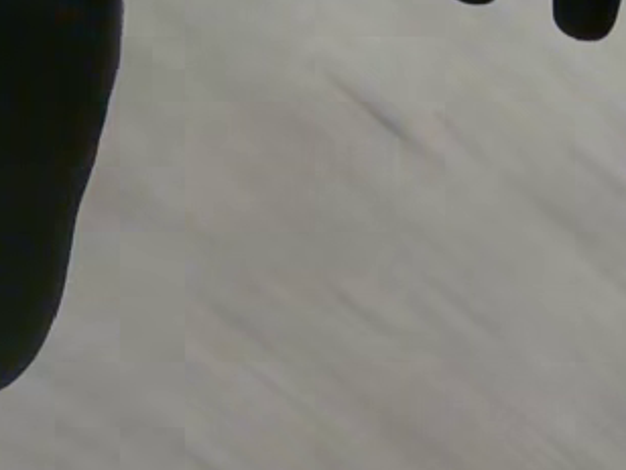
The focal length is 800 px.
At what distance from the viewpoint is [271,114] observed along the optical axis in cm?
59.3

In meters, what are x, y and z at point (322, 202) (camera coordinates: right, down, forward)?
(0.008, -0.022, 0.579)

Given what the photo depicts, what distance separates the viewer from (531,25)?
627 mm

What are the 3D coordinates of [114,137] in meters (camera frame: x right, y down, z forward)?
(-0.133, -0.065, 0.584)

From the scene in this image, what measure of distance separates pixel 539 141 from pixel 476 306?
0.139m

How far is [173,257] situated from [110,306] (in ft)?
0.170

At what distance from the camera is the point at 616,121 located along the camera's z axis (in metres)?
0.611

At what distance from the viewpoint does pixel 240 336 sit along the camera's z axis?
550 millimetres

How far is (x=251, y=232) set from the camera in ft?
1.870

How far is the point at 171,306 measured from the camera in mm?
553

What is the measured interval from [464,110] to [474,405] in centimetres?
22.0

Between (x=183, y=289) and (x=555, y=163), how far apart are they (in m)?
0.287

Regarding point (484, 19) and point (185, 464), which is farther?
point (484, 19)

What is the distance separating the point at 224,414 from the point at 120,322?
9.1 centimetres

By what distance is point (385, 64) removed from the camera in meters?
0.610

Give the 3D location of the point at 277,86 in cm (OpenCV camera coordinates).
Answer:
(-2.3, -10.5, 60.0)

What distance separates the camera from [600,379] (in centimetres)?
55.6

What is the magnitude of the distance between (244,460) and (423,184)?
23.2cm

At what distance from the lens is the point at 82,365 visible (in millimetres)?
540
